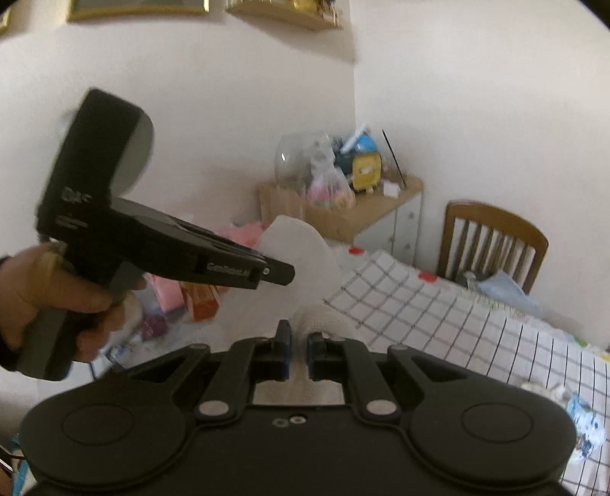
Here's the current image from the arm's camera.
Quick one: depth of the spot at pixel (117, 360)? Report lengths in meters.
Approximately 0.381 meters.
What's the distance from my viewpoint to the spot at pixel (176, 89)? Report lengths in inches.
The camera is 22.6 inches from the spot at pixel (176, 89).
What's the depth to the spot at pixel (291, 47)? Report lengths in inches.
Close to 30.5 inches.
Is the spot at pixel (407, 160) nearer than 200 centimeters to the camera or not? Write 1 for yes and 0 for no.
1
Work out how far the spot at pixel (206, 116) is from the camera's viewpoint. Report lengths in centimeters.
66.9 centimeters.
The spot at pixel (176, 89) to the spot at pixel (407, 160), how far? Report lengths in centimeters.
That's roughly 92.7 centimeters.
